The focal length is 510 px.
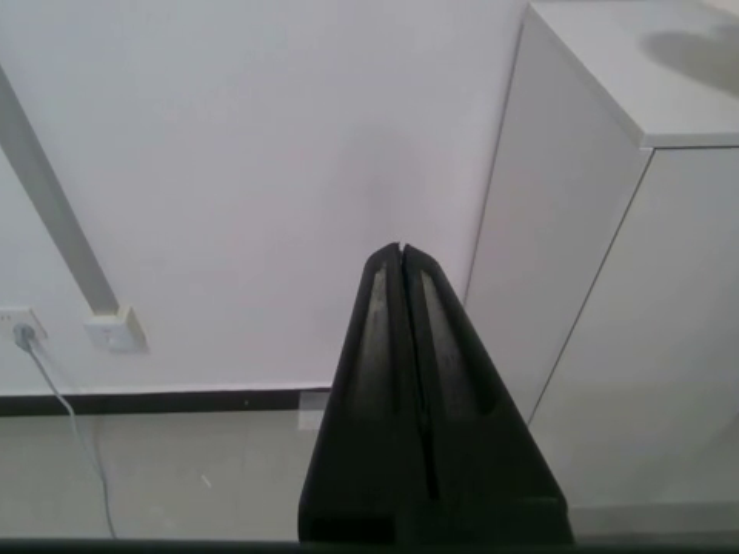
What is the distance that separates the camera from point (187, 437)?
1.01 meters

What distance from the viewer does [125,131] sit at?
610mm

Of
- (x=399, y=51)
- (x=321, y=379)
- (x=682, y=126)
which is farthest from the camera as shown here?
(x=321, y=379)

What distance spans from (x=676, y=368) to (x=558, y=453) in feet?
0.61

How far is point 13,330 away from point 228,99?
1.984ft

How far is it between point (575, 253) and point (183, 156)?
47.7 cm

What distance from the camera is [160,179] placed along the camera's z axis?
659mm

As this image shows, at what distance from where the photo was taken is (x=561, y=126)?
0.46 meters

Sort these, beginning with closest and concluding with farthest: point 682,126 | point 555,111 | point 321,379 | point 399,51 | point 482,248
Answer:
point 682,126
point 555,111
point 399,51
point 482,248
point 321,379

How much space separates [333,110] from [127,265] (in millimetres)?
404

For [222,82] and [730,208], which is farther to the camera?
[222,82]

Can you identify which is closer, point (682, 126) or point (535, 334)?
point (682, 126)

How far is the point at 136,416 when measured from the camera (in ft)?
3.41

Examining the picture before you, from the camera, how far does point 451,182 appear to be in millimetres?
689

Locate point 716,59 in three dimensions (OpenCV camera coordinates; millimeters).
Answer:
(277, -174, 407)

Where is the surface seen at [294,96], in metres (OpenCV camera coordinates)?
(-0.088, -0.212, 0.591)

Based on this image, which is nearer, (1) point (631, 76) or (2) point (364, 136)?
(1) point (631, 76)

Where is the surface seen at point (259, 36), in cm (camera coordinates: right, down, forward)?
(-12.0, -26.0, 54.4)

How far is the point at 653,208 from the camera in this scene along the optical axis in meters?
0.36

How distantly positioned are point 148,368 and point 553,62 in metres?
0.85

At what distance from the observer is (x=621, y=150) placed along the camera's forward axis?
1.185ft

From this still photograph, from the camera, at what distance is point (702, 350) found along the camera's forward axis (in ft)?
1.60

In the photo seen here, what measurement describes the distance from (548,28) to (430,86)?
152 mm
